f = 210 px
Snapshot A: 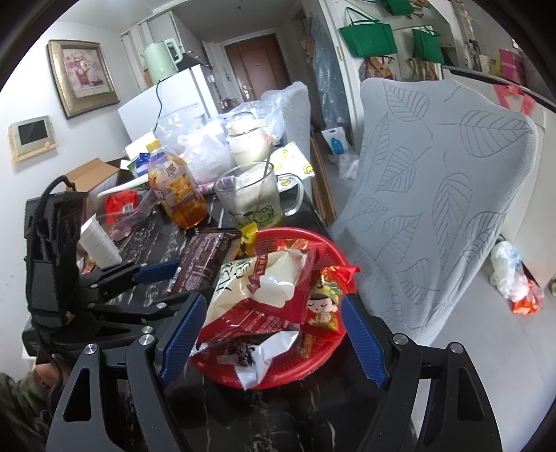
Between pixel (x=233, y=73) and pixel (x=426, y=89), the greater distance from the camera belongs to pixel (x=233, y=73).
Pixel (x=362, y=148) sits 49 cm from the camera.
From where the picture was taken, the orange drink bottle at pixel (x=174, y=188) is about 37 cm away.
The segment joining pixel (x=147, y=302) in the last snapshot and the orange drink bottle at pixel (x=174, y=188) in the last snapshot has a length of 22 cm.
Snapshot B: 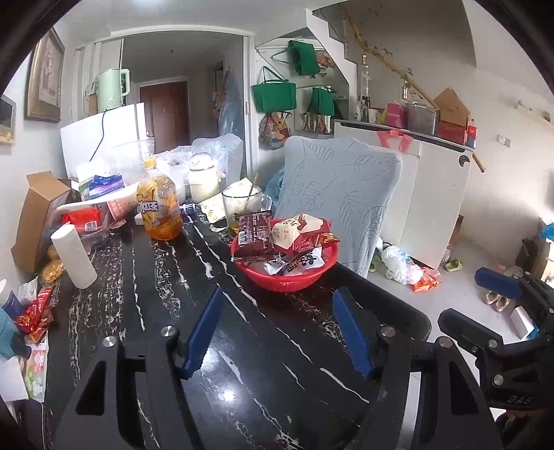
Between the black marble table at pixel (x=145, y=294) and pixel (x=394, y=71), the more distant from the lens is pixel (x=394, y=71).
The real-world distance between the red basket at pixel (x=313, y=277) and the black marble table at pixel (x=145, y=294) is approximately 29 cm.
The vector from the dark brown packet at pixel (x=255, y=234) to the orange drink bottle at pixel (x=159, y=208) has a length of 26 cm.
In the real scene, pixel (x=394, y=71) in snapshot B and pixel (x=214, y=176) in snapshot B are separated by 188 cm, point to point.
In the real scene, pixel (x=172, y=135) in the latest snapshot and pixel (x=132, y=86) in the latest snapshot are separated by 130 cm, point to point.
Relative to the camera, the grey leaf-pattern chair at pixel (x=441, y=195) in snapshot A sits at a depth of 28 cm.
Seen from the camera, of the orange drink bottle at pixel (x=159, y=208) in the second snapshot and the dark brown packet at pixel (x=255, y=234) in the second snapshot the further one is the orange drink bottle.
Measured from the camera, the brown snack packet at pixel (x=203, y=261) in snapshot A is 18 cm away.
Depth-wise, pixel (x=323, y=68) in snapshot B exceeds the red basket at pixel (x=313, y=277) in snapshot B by 172 cm.
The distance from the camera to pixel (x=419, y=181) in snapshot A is 33 cm.
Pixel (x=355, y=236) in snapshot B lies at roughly 60 cm from the camera.
